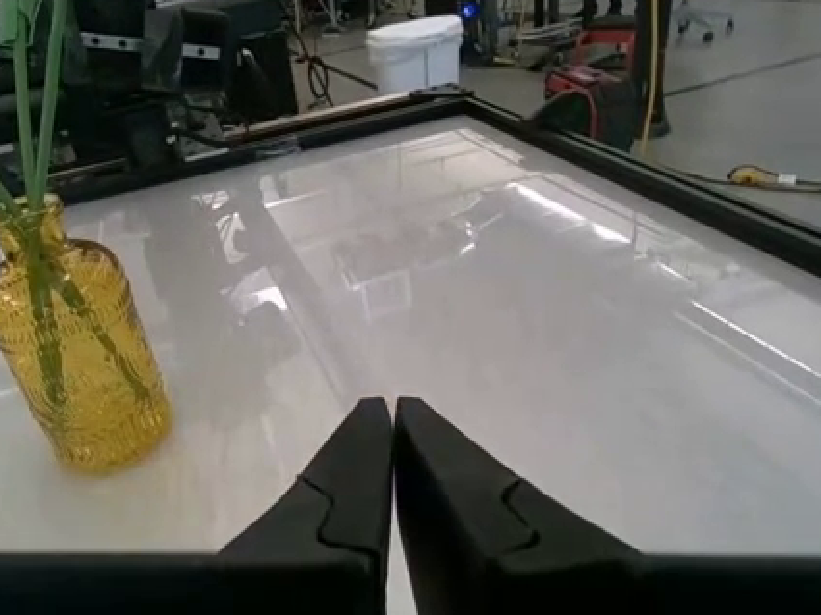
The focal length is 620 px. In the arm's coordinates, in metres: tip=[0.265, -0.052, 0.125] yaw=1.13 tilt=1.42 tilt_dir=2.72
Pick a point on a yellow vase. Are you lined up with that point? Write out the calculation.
Yellow vase: pixel (70, 336)
Spot straight below the gripper: below the picture
Offset right in the picture ≈ -0.138 m
Offset up in the picture ≈ 0.154 m
Picture right, in the arm's axes = (cos(yaw), sin(yaw)) = (cos(1.13), sin(1.13)) = (0.427, 0.904)
Picture up, in the arm's axes = (-sin(yaw), cos(yaw)) = (-0.904, 0.427)
Move = offset right * picture right + offset up * picture up = -0.138 * (0.427, 0.904) + 0.154 * (-0.904, 0.427) = (-0.198, -0.059) m
Target = tip + move = (0.265, -0.052) + (-0.198, -0.059) = (0.067, -0.111) m
Distance to move = sqrt((-0.198)^2 + (-0.059)^2) = 0.207 m
Lined up (within 0.02 m)? 0.207 >= 0.02, so no
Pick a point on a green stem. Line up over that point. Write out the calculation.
Green stem: pixel (45, 132)
Spot straight below the gripper: below the picture
Offset right in the picture ≈ -0.127 m
Offset up in the picture ≈ 0.179 m
Picture right, in the arm's axes = (cos(yaw), sin(yaw)) = (cos(1.13), sin(1.13)) = (0.427, 0.904)
Picture up, in the arm's axes = (-sin(yaw), cos(yaw)) = (-0.904, 0.427)
Move = offset right * picture right + offset up * picture up = -0.127 * (0.427, 0.904) + 0.179 * (-0.904, 0.427) = (-0.216, -0.038) m
Target = tip + move = (0.265, -0.052) + (-0.216, -0.038) = (0.049, -0.090) m
Distance to move = sqrt((-0.216)^2 + (-0.038)^2) = 0.219 m
Lined up before moving (within 0.02 m)? 0.219 >= 0.02, so no
